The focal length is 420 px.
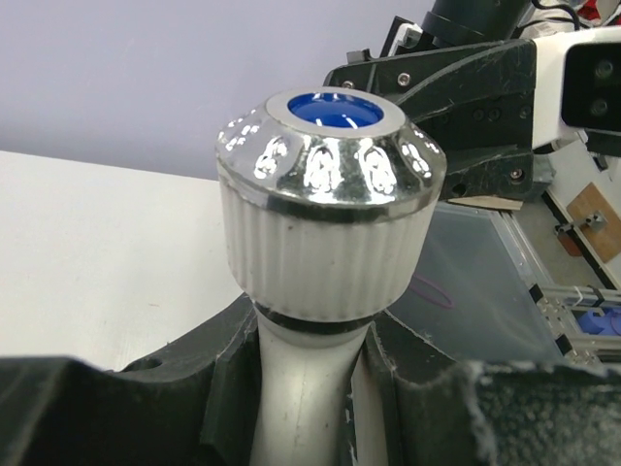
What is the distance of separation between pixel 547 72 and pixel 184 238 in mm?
615

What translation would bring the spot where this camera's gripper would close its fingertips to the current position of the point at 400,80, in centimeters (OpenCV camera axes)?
(4.3, -9.5, 6.1)

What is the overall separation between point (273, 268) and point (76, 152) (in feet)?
2.862

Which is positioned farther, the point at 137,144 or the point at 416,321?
the point at 137,144

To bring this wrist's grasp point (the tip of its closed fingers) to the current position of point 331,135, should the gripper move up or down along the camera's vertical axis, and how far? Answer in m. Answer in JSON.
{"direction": "up", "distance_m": 0.036}

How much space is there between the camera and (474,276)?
2.773 ft

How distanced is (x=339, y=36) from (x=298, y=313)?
0.711 metres

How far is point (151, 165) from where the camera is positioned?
33.41 inches

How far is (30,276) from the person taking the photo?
1.976ft

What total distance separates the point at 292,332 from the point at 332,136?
4.2cm

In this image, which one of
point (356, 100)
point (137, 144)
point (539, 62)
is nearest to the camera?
point (356, 100)

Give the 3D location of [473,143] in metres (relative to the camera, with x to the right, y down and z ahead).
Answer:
(0.085, -0.047, 0.217)

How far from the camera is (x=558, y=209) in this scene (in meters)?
2.639

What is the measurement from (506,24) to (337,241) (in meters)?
0.248

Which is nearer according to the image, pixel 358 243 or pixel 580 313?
pixel 358 243

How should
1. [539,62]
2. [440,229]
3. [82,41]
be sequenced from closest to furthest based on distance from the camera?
[539,62]
[82,41]
[440,229]

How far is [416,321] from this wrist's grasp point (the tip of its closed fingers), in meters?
0.618

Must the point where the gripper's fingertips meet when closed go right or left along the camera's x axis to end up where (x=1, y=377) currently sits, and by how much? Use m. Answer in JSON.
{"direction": "left", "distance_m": 0.027}

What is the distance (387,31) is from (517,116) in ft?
1.873

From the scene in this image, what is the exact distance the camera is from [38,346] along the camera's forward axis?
1.768 ft

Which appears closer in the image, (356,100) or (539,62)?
(356,100)

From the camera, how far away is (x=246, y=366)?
8.3 cm

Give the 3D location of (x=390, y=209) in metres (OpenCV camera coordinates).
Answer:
(0.013, -0.004, 0.070)

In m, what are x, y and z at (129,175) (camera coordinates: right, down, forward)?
(-0.332, -0.106, 0.788)

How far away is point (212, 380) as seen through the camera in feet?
0.216

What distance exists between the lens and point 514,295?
0.835 meters

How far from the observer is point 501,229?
982 millimetres
